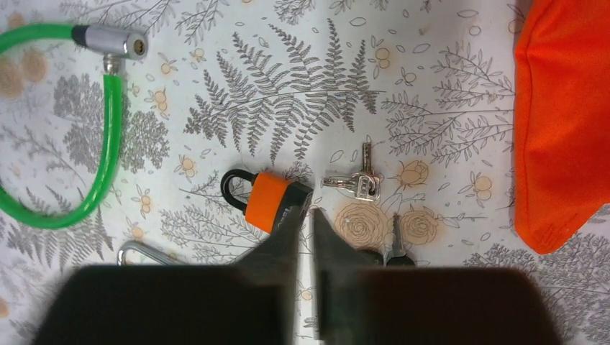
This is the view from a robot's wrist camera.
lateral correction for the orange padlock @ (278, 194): left
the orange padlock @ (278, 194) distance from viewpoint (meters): 0.225
